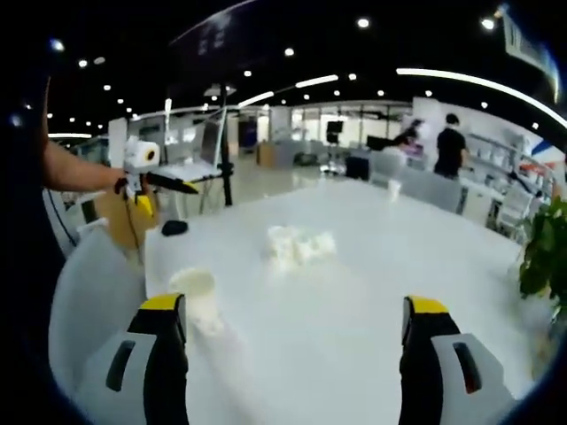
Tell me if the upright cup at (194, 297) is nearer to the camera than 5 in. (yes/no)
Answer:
No.
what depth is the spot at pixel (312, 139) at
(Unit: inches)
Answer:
228.8 in.
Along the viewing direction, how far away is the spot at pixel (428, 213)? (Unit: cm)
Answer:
70.8 cm.
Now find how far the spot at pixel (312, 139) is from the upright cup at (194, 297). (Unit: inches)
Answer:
245.4 in.
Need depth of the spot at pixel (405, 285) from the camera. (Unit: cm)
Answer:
33.8 cm.
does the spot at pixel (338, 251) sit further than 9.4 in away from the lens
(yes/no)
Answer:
Yes.
